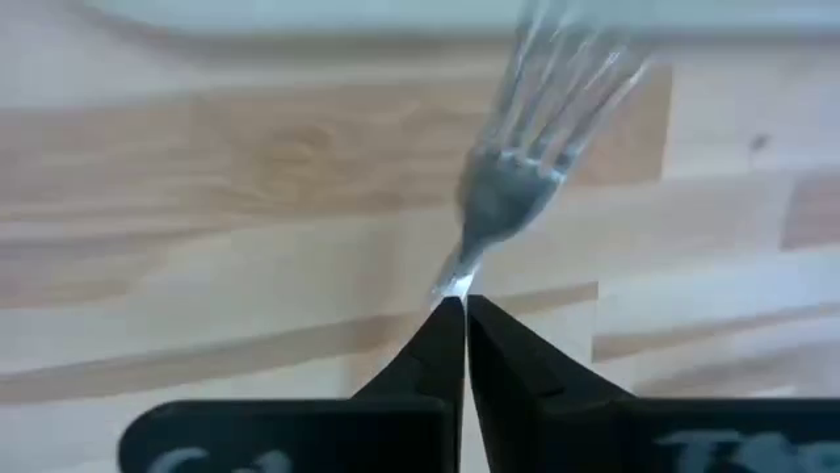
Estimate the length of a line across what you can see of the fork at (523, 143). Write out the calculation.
True size ≈ 11.4 cm
Edges: (432, 299), (591, 29)
Size in the image = √((591 - 432)² + (299 - 29)²) = 313 px
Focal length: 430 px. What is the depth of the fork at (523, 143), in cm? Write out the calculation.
Distance from the camera = focal length · true size / size in the image = 430 · 11.4 / 313 = 15.7 cm
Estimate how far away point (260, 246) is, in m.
0.146
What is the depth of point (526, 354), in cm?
7.2
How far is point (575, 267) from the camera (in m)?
0.180
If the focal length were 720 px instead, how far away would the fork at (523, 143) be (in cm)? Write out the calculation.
Distance from the camera = focal length · true size / size in the image = 720 · 11.4 / 313 = 26.2 cm
